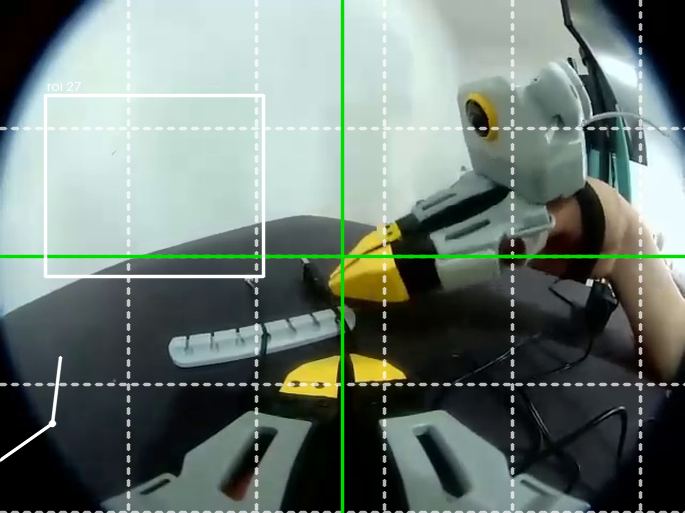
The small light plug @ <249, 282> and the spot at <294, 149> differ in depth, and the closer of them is the small light plug @ <249, 282>.
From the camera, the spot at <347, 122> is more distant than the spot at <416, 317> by 0.35 metres.
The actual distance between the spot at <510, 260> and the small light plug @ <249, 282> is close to 0.20 metres.
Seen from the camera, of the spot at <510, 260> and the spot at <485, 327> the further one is the spot at <485, 327>.
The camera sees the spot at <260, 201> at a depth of 0.40 metres.
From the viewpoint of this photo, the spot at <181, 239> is 0.29 metres away.
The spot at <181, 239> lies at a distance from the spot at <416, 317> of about 0.35 metres.
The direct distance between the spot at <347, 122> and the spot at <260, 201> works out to 0.32 metres.
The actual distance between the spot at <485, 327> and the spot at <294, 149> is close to 0.45 metres.
